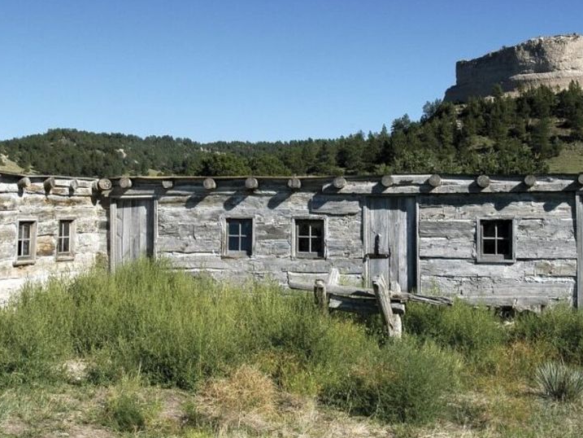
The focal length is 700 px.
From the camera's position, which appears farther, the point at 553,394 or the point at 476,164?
the point at 476,164

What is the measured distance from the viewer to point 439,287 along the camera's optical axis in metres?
13.6

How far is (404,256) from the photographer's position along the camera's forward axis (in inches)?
543

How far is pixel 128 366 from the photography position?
9138 mm

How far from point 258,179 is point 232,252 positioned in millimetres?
1640

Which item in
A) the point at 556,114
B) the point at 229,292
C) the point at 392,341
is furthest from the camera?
the point at 556,114

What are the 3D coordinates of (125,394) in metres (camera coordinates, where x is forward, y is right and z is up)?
(8.15, -1.92, -2.02)

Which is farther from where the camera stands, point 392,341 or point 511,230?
point 511,230

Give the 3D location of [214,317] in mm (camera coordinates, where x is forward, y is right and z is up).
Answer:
(10240, -1124, -1431)

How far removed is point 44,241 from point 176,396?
21.4 ft

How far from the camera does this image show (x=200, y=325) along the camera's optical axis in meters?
9.78

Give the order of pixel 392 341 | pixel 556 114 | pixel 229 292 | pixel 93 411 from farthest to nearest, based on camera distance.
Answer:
pixel 556 114 → pixel 229 292 → pixel 392 341 → pixel 93 411

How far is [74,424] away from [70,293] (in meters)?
5.57

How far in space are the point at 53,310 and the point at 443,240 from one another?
723 centimetres

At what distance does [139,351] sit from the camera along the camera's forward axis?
940 cm

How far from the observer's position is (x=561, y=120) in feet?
150

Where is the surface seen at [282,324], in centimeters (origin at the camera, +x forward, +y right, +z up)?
(987, -13, -146)

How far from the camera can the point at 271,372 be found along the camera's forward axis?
908cm

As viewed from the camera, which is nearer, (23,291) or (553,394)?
(553,394)

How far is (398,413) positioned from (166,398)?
2708 mm

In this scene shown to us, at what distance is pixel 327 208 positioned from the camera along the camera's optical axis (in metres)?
14.0

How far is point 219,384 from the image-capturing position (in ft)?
27.8

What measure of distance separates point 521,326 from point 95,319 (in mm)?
6745
